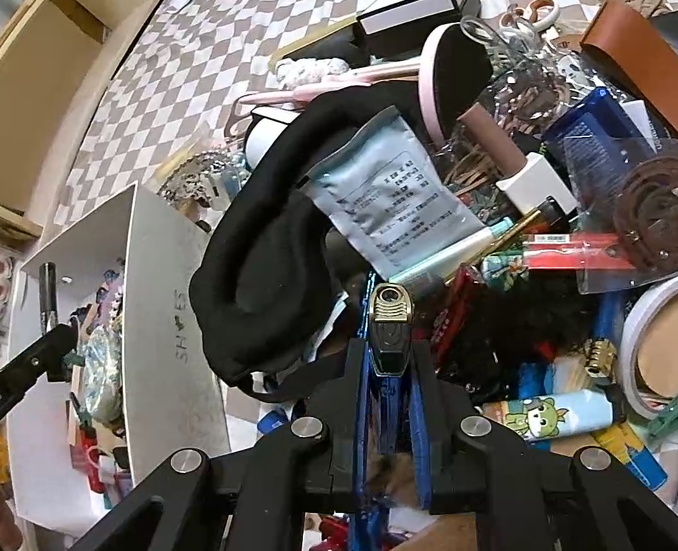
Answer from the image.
From the box located at (x=163, y=311), how far is the blue lighter located at (x=391, y=330)? (in centimetres) About 25.8 centimeters
Estimate the distance between the camera and the blue lighter located at (x=391, y=330). (in centimetres) About 10.5 centimeters
What distance is there between the surface at (x=568, y=389) and the surface at (x=136, y=329)? (in centimetres) About 29.1 centimeters
Which is at a greater distance from the camera, the surface at (x=568, y=389) or the box located at (x=163, y=311)? The box located at (x=163, y=311)
Work out how far the surface at (x=211, y=104) is from the camera's viewpoint. (in centimetres) About 49.3 centimeters
What's the length of the vector from the surface at (x=211, y=104) to the surface at (x=408, y=11)? (in centimetres) About 32.2 centimeters
Please tell me the depth of the surface at (x=429, y=493) as seen from the camera. (in centimetres) About 6.6 centimeters
If I'm looking through this camera, how far away is the surface at (x=605, y=285)? (in centimetres) About 15.1 centimeters
